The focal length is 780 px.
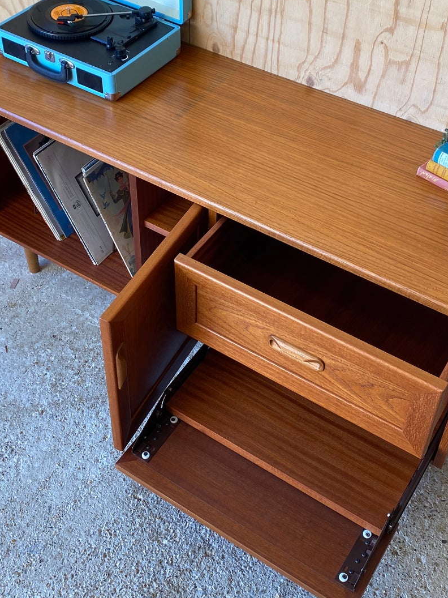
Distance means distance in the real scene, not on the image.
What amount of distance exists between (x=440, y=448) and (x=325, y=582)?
11.3 inches

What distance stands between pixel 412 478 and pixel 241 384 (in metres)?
0.32

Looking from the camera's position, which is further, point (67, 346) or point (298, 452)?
point (67, 346)

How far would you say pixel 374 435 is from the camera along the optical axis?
1.33 metres

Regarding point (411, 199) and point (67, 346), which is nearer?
point (411, 199)

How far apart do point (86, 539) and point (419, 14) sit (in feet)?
3.56

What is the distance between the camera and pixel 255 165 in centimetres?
130

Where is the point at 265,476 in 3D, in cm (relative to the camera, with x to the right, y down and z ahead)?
(7, 30, 135)

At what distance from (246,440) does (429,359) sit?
339 millimetres

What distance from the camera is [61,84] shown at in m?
1.45

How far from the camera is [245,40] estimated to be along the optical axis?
1.48 metres

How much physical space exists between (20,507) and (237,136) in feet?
2.61

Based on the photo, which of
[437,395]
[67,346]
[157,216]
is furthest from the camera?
[67,346]

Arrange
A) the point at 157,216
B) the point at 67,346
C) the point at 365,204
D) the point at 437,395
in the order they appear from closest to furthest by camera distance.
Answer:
the point at 437,395, the point at 365,204, the point at 157,216, the point at 67,346

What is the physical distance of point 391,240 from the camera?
1.18 m

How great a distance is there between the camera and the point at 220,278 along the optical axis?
118cm

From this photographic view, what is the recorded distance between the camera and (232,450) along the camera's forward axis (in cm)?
138

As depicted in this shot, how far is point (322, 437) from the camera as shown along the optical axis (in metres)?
1.34

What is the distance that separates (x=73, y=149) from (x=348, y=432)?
81 centimetres

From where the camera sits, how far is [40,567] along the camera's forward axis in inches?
55.8

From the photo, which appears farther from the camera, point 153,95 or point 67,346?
point 67,346

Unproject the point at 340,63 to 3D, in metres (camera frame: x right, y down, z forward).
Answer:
(0.21, -0.43, 1.40)

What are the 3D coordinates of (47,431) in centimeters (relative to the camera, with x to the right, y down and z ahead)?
(-36, 26, 159)
